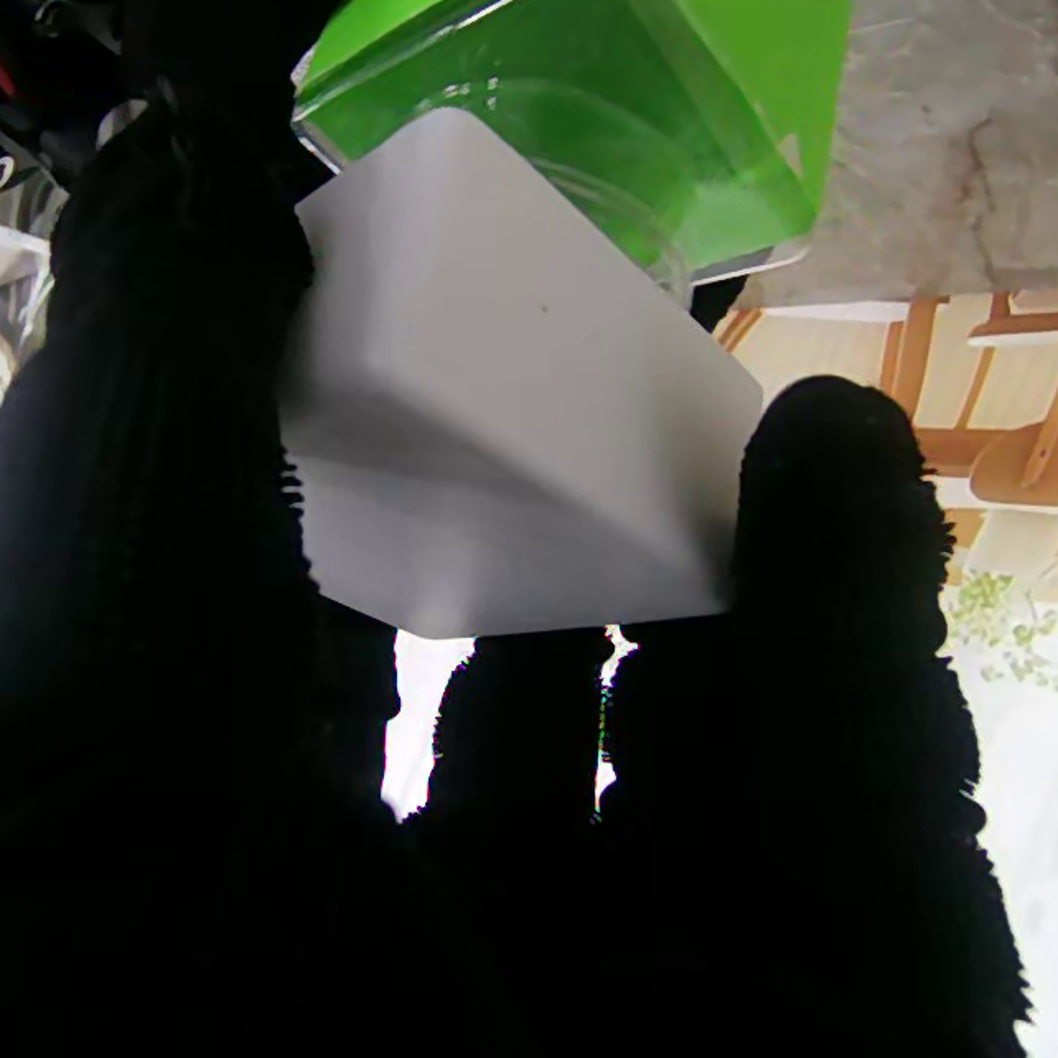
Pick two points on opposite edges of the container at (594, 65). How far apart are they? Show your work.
True span: about 7.8 cm
Edge pixels: (324, 32), (836, 108)
Apparent span = sqrt((836 - 324)^2 + (108 - 32)^2) = 518 px
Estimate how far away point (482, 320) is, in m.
0.083
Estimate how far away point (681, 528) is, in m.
0.099
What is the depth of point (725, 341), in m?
0.670
